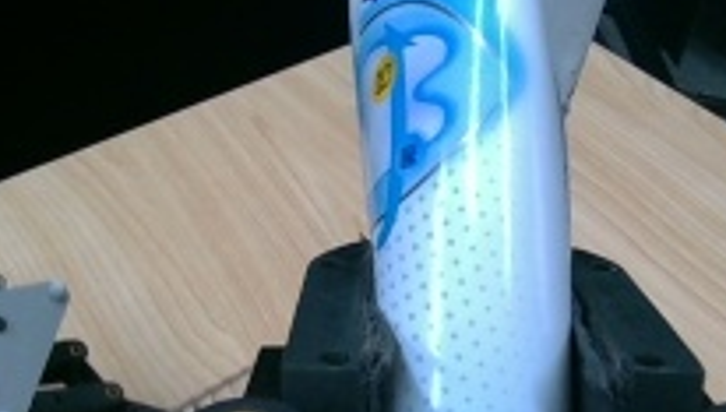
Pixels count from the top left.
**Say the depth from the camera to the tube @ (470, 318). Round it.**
approximately 8 cm

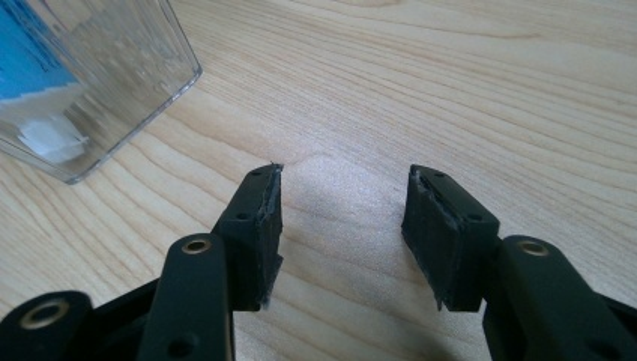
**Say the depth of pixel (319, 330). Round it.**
approximately 10 cm

